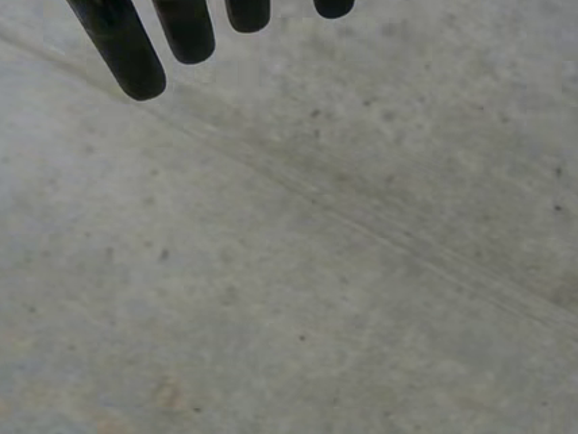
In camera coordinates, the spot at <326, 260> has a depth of 54.0 centimetres.
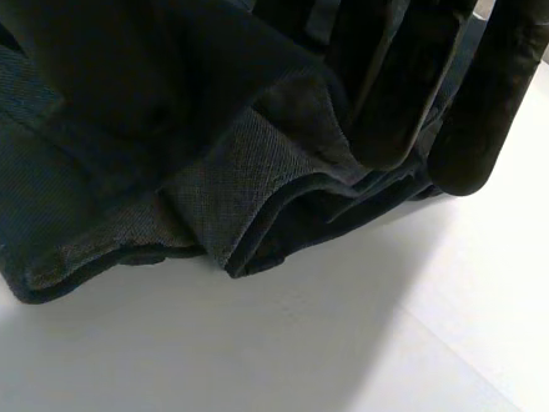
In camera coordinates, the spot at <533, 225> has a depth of 23.7 centimetres.
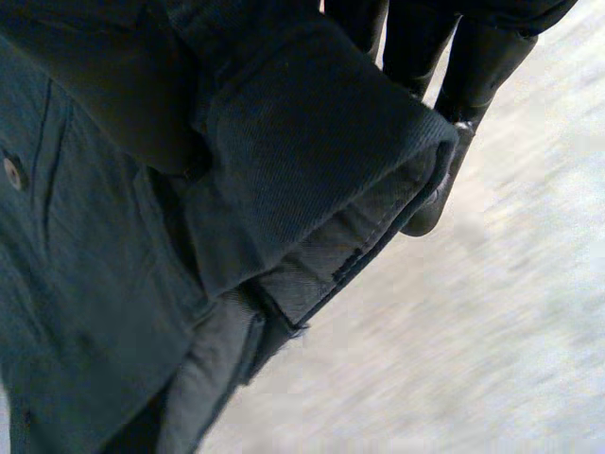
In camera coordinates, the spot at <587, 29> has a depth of 57.1 centimetres.
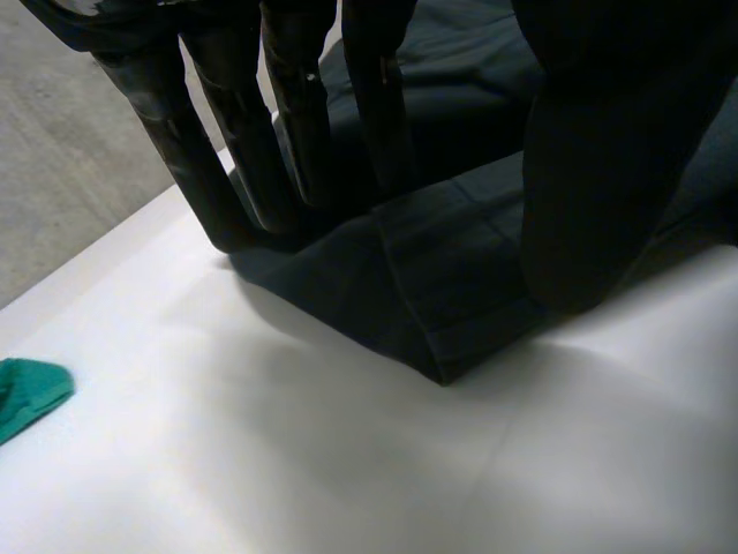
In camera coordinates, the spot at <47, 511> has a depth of 16.8 centimetres.
